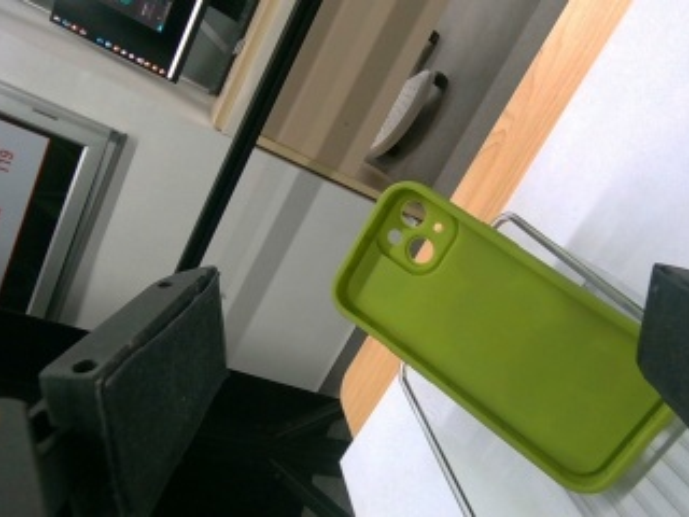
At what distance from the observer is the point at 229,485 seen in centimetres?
127.1

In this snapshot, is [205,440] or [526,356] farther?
[205,440]

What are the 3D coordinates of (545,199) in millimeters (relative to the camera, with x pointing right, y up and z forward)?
(129, 38, 290)

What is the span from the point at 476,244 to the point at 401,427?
0.18 meters

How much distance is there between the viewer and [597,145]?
0.875ft

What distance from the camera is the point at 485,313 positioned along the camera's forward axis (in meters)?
0.21

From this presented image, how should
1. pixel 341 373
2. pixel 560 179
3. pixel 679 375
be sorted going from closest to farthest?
pixel 679 375
pixel 560 179
pixel 341 373

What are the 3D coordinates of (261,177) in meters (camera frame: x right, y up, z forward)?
(-0.227, 0.224, 1.318)

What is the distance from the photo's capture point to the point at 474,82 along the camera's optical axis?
1.64 meters

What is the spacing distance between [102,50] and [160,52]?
6.43 inches

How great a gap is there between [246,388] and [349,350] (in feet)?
1.47

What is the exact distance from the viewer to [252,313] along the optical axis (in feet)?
4.88

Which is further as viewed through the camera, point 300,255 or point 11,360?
point 300,255

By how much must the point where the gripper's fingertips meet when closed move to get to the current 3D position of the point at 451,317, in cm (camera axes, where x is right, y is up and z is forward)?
(3.3, -2.1, 10.9)

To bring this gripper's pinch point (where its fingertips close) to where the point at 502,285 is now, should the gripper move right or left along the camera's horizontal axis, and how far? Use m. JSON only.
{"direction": "right", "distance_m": 0.054}

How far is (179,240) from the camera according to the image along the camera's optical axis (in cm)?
132.6

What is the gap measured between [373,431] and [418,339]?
170mm

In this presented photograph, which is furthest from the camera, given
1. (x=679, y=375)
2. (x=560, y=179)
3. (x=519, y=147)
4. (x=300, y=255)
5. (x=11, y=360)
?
(x=300, y=255)

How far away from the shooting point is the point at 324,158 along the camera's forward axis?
4.520ft

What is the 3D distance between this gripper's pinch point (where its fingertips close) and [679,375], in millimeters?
56

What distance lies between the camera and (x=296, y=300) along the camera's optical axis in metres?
1.50

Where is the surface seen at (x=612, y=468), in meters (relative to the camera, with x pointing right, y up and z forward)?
(0.114, -0.089, 0.188)

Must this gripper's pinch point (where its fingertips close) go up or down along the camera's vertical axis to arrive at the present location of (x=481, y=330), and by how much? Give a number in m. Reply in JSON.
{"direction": "down", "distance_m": 0.027}

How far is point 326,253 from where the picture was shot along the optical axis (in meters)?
1.46

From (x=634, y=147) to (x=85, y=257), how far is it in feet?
4.40

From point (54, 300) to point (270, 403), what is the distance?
63.9cm

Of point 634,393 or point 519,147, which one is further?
point 519,147
